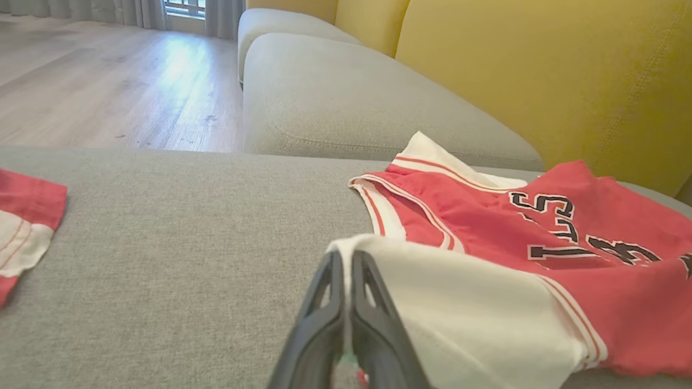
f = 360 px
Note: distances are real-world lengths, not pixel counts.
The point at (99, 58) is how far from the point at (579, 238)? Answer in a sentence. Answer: In the real scene, the point at (579, 238) and the point at (99, 58) are separated by 98.4 in, point to point.
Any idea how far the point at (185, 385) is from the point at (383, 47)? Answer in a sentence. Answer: The segment joining the point at (185, 385) and the point at (383, 47) has a length of 67.6 in.
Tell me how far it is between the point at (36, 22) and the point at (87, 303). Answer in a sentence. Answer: Measured point to point, the point at (36, 22) and the point at (87, 303) are 139.2 in apart.
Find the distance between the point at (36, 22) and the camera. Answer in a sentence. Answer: The point at (36, 22) is at a depth of 104.0 in.
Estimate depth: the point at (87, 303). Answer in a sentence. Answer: From where the picture was taken, the point at (87, 303) is about 6.5 in away.
